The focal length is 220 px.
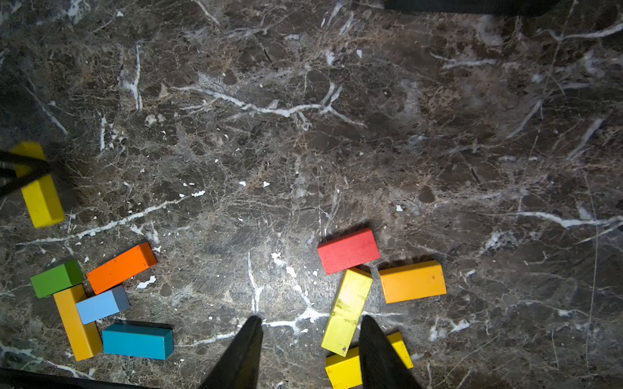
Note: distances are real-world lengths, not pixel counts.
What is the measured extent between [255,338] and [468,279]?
0.241 metres

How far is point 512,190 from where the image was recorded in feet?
0.712

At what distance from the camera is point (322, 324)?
0.842 ft

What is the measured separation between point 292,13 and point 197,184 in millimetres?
207

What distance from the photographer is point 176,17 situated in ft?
0.824

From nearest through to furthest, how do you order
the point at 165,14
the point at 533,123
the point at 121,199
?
1. the point at 533,123
2. the point at 165,14
3. the point at 121,199

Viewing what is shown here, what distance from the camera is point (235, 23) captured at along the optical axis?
0.242 metres

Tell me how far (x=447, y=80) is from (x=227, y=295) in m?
0.329

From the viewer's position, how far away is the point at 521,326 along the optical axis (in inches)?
8.87

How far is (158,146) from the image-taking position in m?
0.265

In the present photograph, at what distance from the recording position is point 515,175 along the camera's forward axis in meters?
0.216

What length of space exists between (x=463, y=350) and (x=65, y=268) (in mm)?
493

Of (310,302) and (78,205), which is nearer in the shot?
(310,302)

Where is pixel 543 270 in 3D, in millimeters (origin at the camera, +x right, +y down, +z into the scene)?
(236, 67, 218)

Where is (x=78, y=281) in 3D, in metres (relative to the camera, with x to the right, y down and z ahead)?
(-0.311, 0.105, 0.294)

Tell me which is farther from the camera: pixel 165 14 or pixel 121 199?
pixel 121 199

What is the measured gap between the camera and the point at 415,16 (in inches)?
8.56

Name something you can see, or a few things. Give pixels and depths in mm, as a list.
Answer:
- pale yellow block (347, 310): 237 mm
